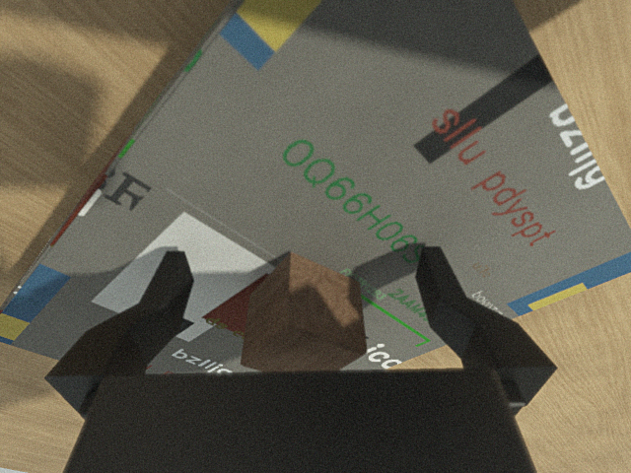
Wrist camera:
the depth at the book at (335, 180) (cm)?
The book at (335, 180) has a depth from the camera of 10.6 centimeters.
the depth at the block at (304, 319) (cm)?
The block at (304, 319) has a depth from the camera of 11.0 centimeters.
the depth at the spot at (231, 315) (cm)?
The spot at (231, 315) has a depth from the camera of 15.4 centimeters.
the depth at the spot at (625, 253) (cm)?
The spot at (625, 253) has a depth from the camera of 12.8 centimeters.
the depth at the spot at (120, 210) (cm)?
The spot at (120, 210) has a depth from the camera of 11.3 centimeters.
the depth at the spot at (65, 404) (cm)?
The spot at (65, 404) has a depth from the camera of 29.3 centimeters.
